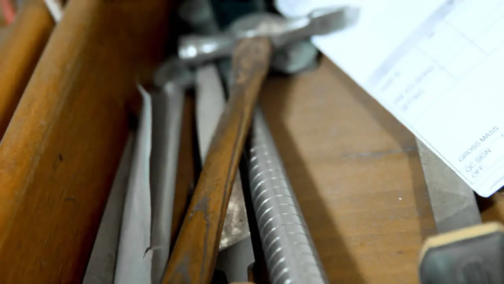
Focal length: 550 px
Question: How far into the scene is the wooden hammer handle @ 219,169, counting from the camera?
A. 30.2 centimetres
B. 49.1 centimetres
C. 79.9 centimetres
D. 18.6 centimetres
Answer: A

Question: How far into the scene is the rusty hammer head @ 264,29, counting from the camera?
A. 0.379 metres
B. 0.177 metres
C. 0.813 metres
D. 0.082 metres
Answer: A

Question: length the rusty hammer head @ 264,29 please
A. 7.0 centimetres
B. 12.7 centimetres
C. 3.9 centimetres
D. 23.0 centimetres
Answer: B

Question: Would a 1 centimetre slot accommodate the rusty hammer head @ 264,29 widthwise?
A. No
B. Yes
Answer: A

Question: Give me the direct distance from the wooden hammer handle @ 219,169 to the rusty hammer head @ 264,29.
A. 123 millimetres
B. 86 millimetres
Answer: A

